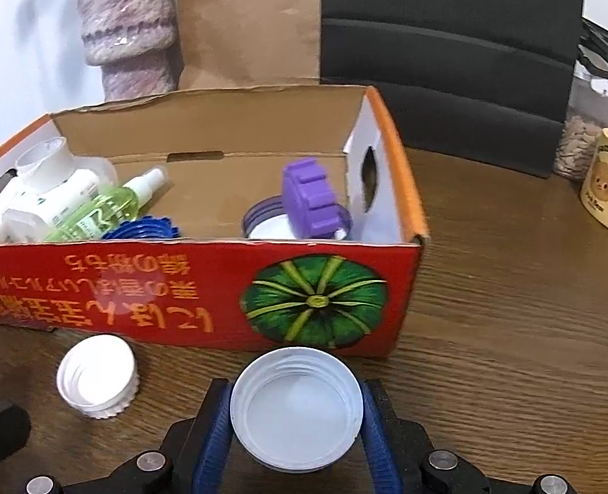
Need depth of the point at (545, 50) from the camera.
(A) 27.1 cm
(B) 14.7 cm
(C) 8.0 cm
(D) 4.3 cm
A
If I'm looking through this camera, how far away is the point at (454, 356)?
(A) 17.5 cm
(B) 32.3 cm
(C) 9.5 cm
A
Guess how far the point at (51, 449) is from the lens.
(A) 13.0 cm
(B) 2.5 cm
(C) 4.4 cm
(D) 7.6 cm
A
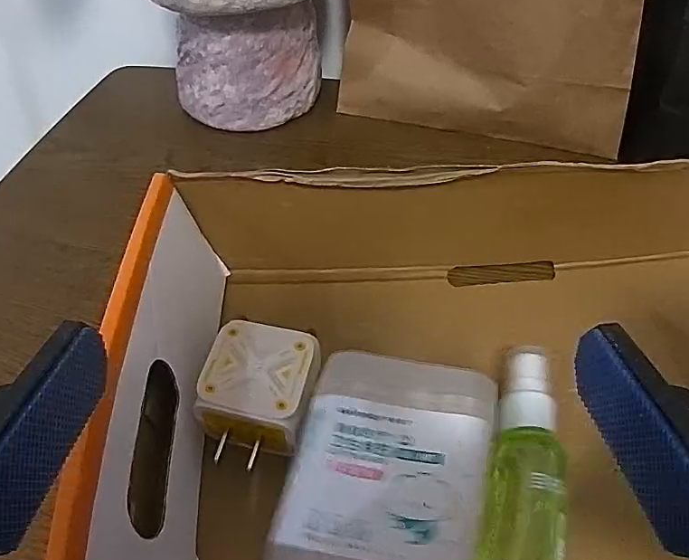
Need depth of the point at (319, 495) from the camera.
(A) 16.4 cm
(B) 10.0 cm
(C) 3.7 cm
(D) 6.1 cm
A
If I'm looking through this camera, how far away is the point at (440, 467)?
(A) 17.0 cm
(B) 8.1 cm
A
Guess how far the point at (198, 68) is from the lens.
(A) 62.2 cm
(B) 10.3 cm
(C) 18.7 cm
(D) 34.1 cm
D
